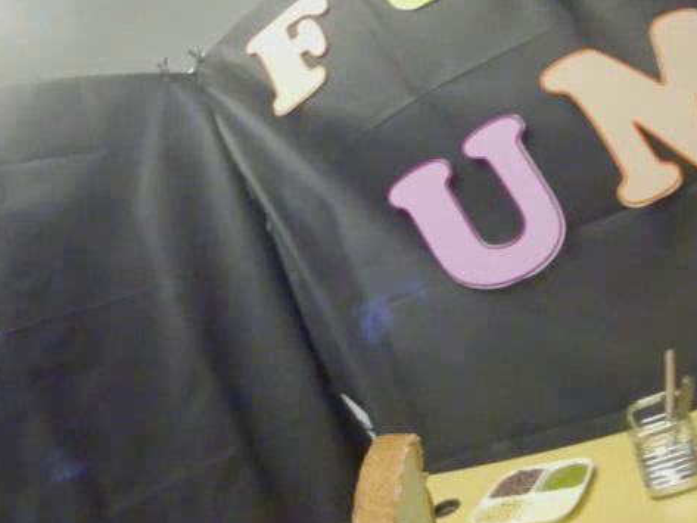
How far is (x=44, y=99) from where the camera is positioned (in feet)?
3.25

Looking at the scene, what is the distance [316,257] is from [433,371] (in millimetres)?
408

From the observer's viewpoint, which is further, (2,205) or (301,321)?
(301,321)

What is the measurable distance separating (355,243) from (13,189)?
777mm

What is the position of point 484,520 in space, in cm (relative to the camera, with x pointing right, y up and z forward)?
(18.0, -39.1, 53.6)

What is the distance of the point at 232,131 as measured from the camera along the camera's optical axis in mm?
1281

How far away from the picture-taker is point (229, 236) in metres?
1.12

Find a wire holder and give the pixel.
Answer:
(666,447)

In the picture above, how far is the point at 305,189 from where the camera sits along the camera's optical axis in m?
1.16

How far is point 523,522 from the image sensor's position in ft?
1.58

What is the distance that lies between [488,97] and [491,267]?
385mm

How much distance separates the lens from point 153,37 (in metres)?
1.36

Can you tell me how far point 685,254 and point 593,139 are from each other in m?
0.28

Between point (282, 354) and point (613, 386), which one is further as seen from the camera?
point (282, 354)

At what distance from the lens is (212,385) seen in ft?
2.96

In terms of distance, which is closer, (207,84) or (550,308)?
(550,308)

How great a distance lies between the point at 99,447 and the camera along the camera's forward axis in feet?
2.26

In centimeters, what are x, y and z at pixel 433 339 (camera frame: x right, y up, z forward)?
(17.8, -18.4, 98.3)
